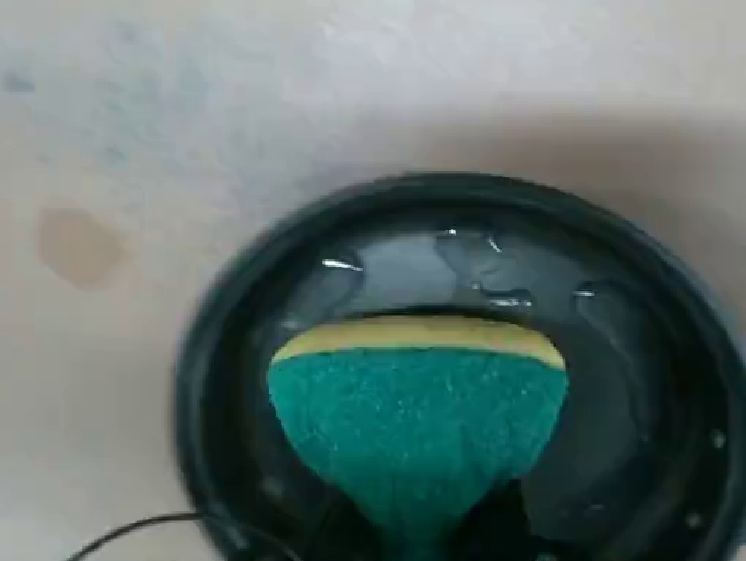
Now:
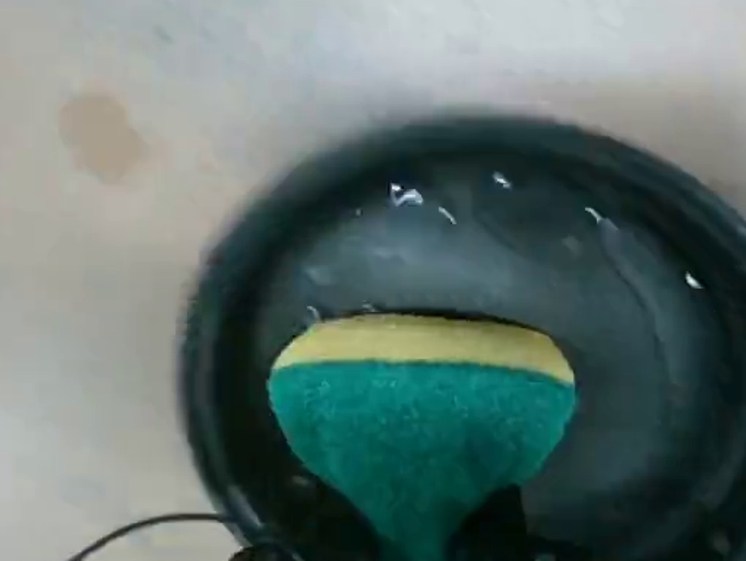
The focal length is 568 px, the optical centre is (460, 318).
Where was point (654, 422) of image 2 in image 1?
[617, 422]
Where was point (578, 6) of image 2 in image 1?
[478, 72]
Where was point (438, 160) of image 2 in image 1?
[379, 222]
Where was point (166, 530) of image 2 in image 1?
out of view
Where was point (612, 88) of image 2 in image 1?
[521, 136]
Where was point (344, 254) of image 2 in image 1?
[311, 317]
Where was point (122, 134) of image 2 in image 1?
[92, 241]
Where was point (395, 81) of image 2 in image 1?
[331, 158]
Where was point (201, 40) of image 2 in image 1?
[152, 148]
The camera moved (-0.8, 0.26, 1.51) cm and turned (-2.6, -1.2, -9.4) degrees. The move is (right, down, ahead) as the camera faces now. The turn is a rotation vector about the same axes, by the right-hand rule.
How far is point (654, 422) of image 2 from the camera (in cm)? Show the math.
In image 1: (617, 422)
Lens distortion: small
Corrected for the turn = (617, 422) rotated by (2.6, 1.2, 9.4) degrees = (611, 421)
Shift in x = 611 - 654 = -43 px
Pixels from centre = 611 - 460 = 151 px
Depth = (focal length · move right - pixels from centre · move ahead) / shift = (568 · (-0.8) - 151 · 1.51) / (-43) = (-454.4 - 228.01) / (-43) = -682.41 / (-43) = 15.9 cm
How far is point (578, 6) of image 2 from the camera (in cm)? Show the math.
In image 1: (478, 72)
Lens distortion: small
Corrected for the turn = (478, 72) rotated by (2.6, 1.2, 9.4) degrees = (533, 48)
Shift in x = 533 - 578 = -45 px
Pixels from centre = 533 - 460 = 73 px
Depth = (focal length · move right - pixels from centre · move ahead) / shift = (568 · (-0.8) - 73 · 1.51) / (-45) = (-454.4 - 110.23) / (-45) = -564.63 / (-45) = 12.5 cm
